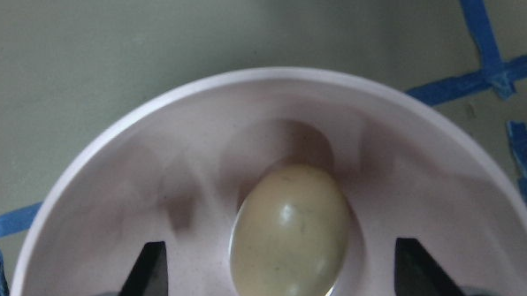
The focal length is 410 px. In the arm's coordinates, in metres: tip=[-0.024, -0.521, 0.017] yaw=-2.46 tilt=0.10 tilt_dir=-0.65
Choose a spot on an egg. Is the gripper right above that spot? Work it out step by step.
Egg: pixel (290, 233)
Where the gripper would land: (278, 254)
Error right in the picture ≈ 0.004 m
Error up in the picture ≈ 0.014 m
Picture right, in the arm's axes = (cos(yaw), sin(yaw)) = (cos(-2.46), sin(-2.46)) = (-0.777, -0.630)
Picture up, in the arm's axes = (-sin(yaw), cos(yaw)) = (0.630, -0.777)
Move = error right * picture right + error up * picture up = 0.004 * (-0.777, -0.630) + 0.014 * (0.630, -0.777) = (0.006, -0.013) m
Goal = tip + move = (-0.024, -0.521) + (0.006, -0.013) = (-0.018, -0.534) m
Distance to move = sqrt(0.006^2 + (-0.013)^2) = 0.014 m
Lined up (within 0.02 m)? 0.014 < 0.02, so yes
